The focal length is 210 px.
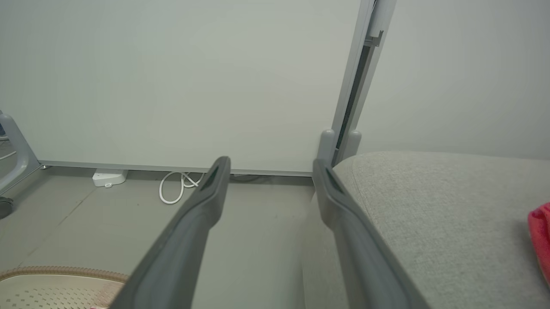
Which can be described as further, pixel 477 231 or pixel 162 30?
pixel 162 30

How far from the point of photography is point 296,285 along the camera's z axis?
0.48m

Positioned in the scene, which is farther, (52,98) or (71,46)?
(52,98)

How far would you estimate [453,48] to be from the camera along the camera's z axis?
1.610 ft

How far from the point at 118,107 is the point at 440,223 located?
722 millimetres

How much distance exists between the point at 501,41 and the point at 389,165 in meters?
0.53

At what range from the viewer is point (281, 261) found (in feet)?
1.73

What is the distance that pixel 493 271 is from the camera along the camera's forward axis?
155mm

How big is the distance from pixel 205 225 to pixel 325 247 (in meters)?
0.24

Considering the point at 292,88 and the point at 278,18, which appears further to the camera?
the point at 292,88

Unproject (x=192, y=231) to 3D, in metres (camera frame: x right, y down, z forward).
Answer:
(-0.027, 0.026, 0.069)

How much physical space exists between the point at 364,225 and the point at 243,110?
540mm

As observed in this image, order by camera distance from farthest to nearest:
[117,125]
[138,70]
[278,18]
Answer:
[117,125], [138,70], [278,18]

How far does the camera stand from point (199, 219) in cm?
7.4

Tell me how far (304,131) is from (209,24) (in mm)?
359

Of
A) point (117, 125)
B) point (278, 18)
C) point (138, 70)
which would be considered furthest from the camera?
point (117, 125)

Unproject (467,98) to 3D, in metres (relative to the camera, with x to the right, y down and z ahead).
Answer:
(0.539, -0.153, 0.560)

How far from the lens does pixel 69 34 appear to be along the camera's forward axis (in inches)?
18.25

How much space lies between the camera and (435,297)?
153 mm

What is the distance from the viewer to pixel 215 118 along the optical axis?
590 millimetres

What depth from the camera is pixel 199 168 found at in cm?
68.8

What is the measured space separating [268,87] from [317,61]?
0.449 ft

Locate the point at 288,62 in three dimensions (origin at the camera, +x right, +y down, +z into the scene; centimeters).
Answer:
(3.7, -22.1, 51.1)
